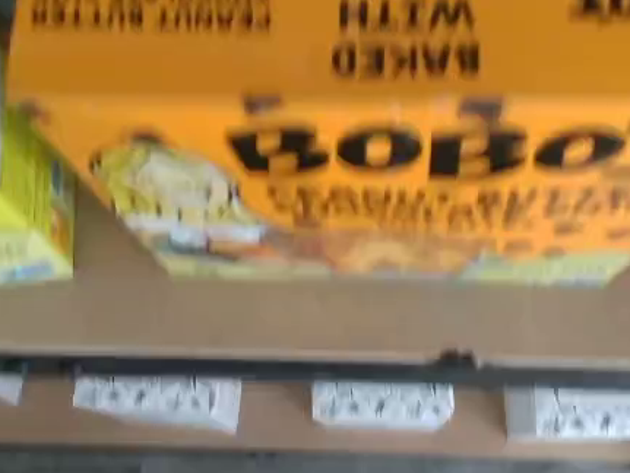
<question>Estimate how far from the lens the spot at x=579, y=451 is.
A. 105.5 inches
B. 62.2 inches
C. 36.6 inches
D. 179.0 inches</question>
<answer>C</answer>
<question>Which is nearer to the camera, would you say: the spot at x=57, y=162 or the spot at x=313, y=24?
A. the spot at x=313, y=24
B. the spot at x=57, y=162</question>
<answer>A</answer>
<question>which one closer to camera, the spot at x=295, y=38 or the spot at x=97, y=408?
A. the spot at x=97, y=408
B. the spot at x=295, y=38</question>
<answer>B</answer>
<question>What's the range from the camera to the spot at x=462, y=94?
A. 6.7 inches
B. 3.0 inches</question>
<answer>A</answer>
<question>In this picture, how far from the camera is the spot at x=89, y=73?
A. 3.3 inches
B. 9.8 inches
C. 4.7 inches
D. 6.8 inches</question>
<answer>D</answer>
